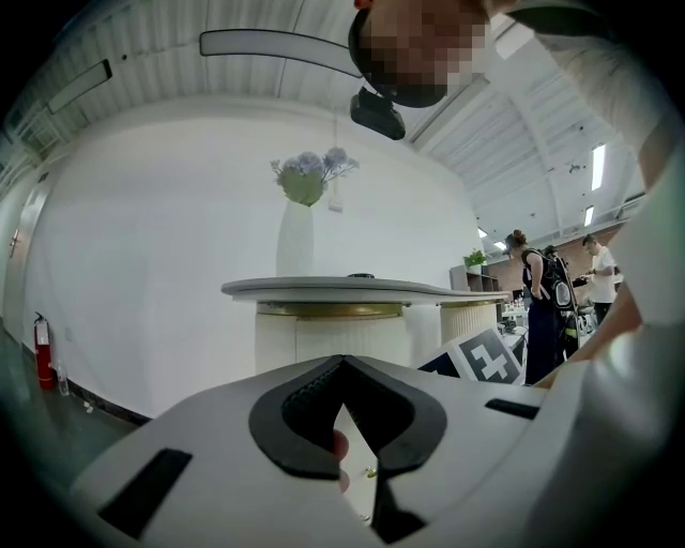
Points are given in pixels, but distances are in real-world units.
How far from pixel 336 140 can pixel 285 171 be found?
1.128 meters

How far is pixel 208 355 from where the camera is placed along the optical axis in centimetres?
56.0

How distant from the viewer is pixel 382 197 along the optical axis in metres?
1.099

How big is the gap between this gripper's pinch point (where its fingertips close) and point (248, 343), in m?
0.734

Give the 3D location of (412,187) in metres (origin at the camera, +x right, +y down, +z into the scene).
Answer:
(0.618, -0.775, 1.269)

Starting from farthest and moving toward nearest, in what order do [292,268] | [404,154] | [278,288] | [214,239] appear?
[404,154]
[214,239]
[292,268]
[278,288]

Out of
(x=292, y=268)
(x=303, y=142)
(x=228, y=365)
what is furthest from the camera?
(x=303, y=142)

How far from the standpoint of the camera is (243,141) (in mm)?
781

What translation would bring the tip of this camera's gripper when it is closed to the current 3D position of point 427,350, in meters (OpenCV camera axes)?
(0.597, 0.487, 0.907)

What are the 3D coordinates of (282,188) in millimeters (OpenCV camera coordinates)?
(-347, -493, 828)

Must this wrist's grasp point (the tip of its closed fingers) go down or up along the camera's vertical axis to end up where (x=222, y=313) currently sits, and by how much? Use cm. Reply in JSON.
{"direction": "down", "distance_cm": 11.9}

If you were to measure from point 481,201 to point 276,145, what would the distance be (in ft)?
11.801

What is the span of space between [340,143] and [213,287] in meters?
1.307

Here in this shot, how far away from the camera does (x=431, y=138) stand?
1.282m

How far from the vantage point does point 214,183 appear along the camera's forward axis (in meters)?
0.685

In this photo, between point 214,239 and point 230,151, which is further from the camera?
point 230,151

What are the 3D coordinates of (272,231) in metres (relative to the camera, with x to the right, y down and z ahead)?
(-0.359, -0.221, 0.772)

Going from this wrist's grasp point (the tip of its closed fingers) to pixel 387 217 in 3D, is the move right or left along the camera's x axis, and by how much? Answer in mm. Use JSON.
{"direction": "right", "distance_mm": 309}

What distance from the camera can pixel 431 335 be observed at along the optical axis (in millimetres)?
1053

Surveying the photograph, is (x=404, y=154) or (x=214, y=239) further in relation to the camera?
(x=404, y=154)

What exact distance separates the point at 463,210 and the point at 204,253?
7.974ft

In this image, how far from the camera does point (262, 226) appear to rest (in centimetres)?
75.8

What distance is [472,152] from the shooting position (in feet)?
4.910

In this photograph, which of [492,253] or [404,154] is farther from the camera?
[492,253]

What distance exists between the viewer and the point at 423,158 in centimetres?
149.0

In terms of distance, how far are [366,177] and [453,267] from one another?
3.480ft

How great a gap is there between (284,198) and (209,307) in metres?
0.676
